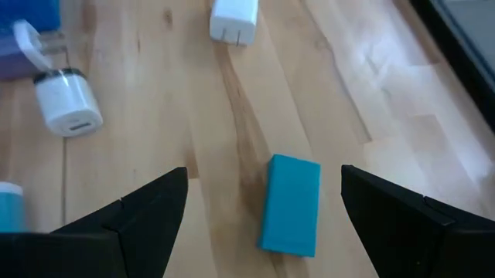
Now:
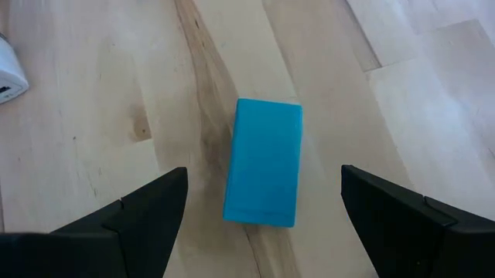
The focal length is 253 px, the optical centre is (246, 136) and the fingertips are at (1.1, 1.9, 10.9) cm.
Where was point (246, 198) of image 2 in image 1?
[280, 232]
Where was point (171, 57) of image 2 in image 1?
[217, 115]
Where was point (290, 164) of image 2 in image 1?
[313, 207]
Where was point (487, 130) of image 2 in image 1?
[446, 195]
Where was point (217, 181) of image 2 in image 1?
[250, 218]
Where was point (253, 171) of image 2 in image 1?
[285, 211]
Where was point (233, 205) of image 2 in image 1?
[270, 235]
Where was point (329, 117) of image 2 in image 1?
[336, 176]
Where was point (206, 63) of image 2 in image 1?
[245, 124]
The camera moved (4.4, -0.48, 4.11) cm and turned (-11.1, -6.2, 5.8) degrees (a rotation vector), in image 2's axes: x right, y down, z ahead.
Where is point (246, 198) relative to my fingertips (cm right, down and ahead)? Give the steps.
In image 1: (280, 232)
Lens distortion: small
Corrected for the turn = (280, 232) rotated by (11.1, 6.2, -5.8) degrees = (313, 176)
Disparity in x = 313 − 246 = 67 px
Pixels from centre = 313 − 246 = 67 px
Depth = (focal length × move right − pixels from centre × move ahead) ÷ disparity = (253 × 4.4 − 67 × 4.11) ÷ 67 = (1113.2 − 275.37) ÷ 67 = 837.83 ÷ 67 = 12.5 cm
Right of the camera = (x − centre x) × depth ÷ focal length = (246 − 246) × 12.5 ÷ 253 = 0.0 cm
Down from the camera = (y − centre y) × depth ÷ focal length = (198 − 136) × 12.5 ÷ 253 = 3.1 cm
From the fingertips = (right, down, depth) − fingertips = (0.0, 3.1, 12.5) − (1.1, 1.9, 10.9) = (-1.1, 1.2, 1.6) cm
Between the fingers? maybe
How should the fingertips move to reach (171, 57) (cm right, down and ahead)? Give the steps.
In image 1: (217, 115)
Lens distortion: small
Corrected for the turn = (217, 115) rotated by (11.1, 6.2, -5.8) degrees = (239, 66)
Disparity in x = 239 − 171 = 68 px
Pixels from centre = 239 − 246 = -7 px
Depth = (focal length × move right − pixels from centre × move ahead) ÷ disparity = (253 × 4.4 − (-7) × 4.11) ÷ 68 = (1113.2 − (-28.77)) ÷ 68 = 1141.97 ÷ 68 = 16.8 cm
Right of the camera = (x − centre x) × depth ÷ focal length = (171 − 246) × 16.8 ÷ 253 = -5.0 cm
Down from the camera = (y − centre y) × depth ÷ focal length = (57 − 136) × 16.8 ÷ 253 = -5.2 cm
From the fingertips = (right, down, depth) − fingertips = (-5.0, -5.2, 16.8) − (1.1, 1.9, 10.9) = (-6.1, -7.1, 5.9) cm
Between the fingers? no
